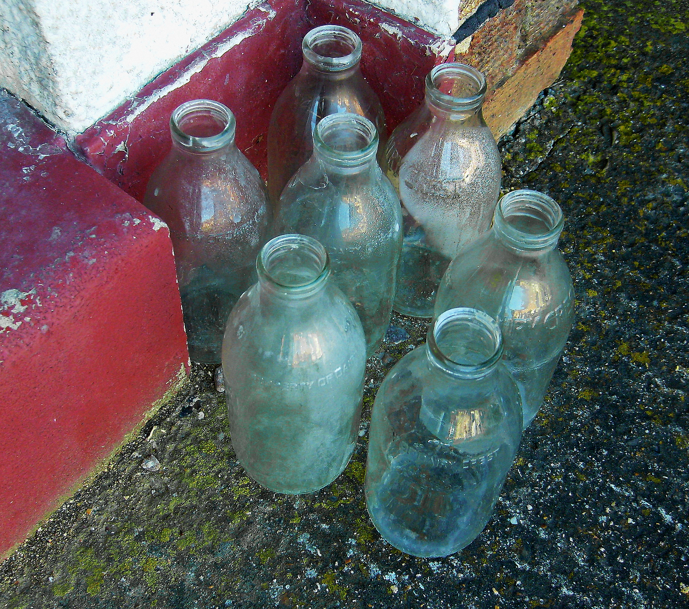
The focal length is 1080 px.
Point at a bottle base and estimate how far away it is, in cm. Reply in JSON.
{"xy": [296, 488], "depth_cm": 66.9}
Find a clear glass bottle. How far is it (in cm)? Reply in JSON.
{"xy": [293, 371], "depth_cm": 60.2}
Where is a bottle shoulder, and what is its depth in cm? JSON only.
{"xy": [450, 405], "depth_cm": 58.4}
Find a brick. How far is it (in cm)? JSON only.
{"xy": [530, 80], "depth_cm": 88.9}
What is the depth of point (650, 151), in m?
0.878
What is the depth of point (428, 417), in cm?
59.4
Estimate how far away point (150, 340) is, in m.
0.656
